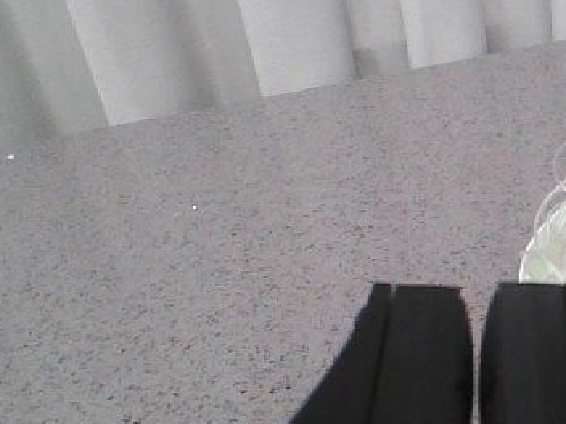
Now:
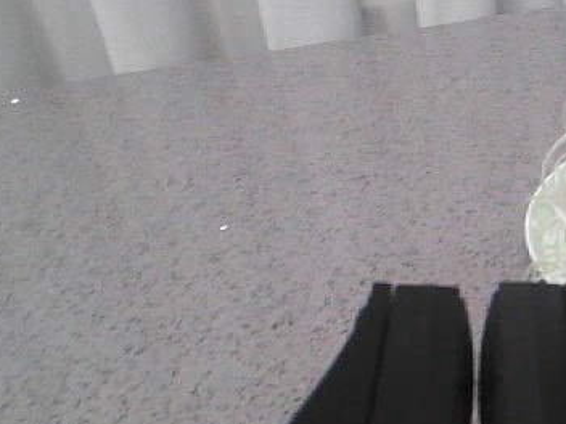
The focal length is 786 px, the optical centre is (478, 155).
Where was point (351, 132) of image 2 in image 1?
[345, 181]
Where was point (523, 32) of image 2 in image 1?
[513, 72]
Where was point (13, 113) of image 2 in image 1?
[10, 169]
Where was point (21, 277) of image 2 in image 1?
[20, 343]
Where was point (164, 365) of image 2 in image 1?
out of view
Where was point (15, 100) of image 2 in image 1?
[11, 156]
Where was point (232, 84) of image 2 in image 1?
[226, 133]
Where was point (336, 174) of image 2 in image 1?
[331, 226]
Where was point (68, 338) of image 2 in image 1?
[67, 407]
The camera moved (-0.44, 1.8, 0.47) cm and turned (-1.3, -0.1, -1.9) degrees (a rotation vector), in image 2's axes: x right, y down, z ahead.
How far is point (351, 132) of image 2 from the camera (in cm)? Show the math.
Same point in image 1: (345, 181)
Lens distortion: small
With the camera's turn undone = (345, 181) rotated by (1.3, 0.1, 1.9) degrees = (346, 159)
Parallax in y = 159 - 132 = 27 px
Pixels from centre = 159 - 155 = 4 px
Depth = (focal length * move down - pixels from centre * move ahead) / parallax = (786 * 1.8 - 4 * 0.47) / 27 = (1414.8 - 1.88) / 27 = 1412.92 / 27 = 52.3 cm
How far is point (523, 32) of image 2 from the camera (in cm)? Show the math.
Same point in image 1: (513, 72)
Lens distortion: small
With the camera's turn undone = (513, 72) rotated by (1.3, 0.1, 1.9) degrees = (518, 55)
Parallax in y = 55 - 32 = 23 px
Pixels from centre = 55 - 155 = -100 px
Depth = (focal length * move down - pixels from centre * move ahead) / parallax = (786 * 1.8 - (-100) * 0.47) / 23 = (1414.8 - (-47)) / 23 = 1461.8 / 23 = 63.6 cm
